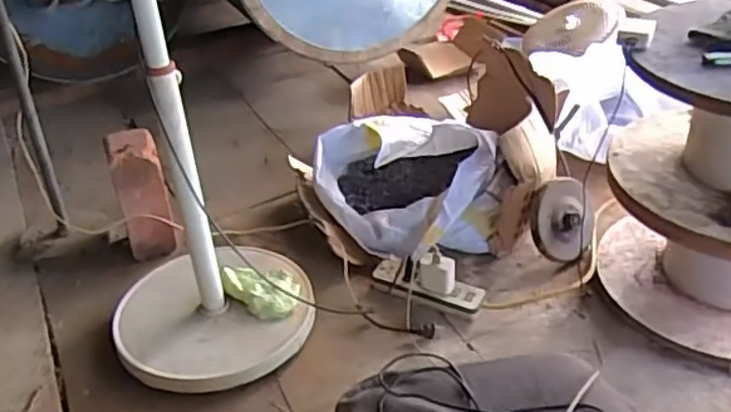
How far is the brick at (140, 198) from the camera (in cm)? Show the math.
Endpoints: (124, 130), (159, 257)
Actual size ≈ 24.9 cm
Apparent size = √((159 - 124)² + (257 - 130)²) = 132 px
Focal length ≈ 710 px
Depth = focal length × actual size / apparent size = 710 × 24.9 / 132 = 133.9 cm
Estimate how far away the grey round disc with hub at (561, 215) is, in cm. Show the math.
Endpoints: (562, 176), (562, 263)
Actual size ≈ 15.6 cm
Apparent size = 263 - 176 = 87 px
Depth = focal length × actual size / apparent size = 710 × 15.6 / 87 = 127.3 cm
